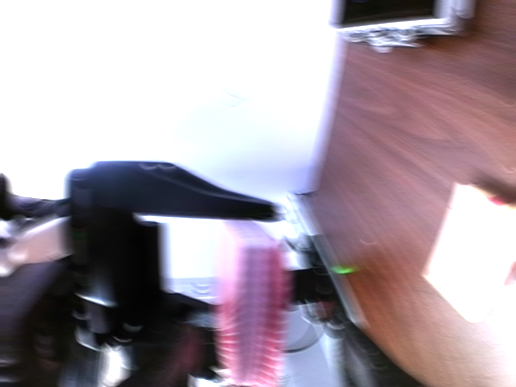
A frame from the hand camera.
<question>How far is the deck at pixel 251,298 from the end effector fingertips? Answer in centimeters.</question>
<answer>The gap is 2.3 cm.</answer>
